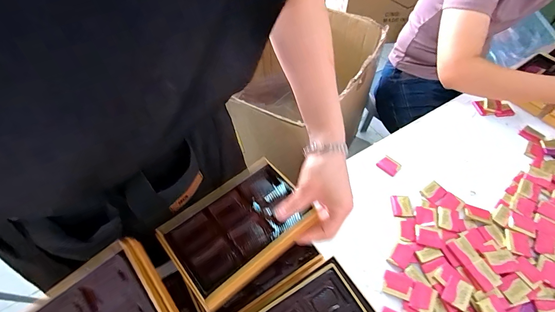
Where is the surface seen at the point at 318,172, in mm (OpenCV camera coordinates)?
(49, 19, 358)

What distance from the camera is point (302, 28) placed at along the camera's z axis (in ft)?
1.145

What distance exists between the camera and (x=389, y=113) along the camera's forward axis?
3.172 feet

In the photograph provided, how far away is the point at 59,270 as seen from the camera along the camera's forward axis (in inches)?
14.79

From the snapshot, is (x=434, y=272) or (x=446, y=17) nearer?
(x=434, y=272)

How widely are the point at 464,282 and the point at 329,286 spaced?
0.216 m

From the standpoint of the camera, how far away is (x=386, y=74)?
976mm

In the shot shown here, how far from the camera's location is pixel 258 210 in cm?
36.9

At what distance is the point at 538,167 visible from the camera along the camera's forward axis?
1.826 ft

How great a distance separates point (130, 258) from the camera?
30.0 cm

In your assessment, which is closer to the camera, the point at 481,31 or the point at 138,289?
the point at 138,289

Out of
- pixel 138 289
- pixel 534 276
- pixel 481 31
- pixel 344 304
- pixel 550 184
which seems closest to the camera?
pixel 138 289

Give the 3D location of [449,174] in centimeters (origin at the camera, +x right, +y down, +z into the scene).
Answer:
(32.4, 3.5, 56.6)

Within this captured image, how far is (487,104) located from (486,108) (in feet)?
0.073

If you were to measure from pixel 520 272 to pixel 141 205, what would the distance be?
539 mm

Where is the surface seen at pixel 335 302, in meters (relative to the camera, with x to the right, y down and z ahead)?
(0.069, 0.175, 0.358)

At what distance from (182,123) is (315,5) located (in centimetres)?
21.7

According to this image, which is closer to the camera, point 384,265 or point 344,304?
point 344,304

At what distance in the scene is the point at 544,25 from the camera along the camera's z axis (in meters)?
1.496

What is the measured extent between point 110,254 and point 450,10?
755 mm

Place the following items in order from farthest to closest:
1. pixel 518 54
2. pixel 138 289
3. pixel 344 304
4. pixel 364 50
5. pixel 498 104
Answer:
pixel 518 54 → pixel 364 50 → pixel 498 104 → pixel 344 304 → pixel 138 289

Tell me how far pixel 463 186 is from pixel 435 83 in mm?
409

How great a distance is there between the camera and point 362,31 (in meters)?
0.898
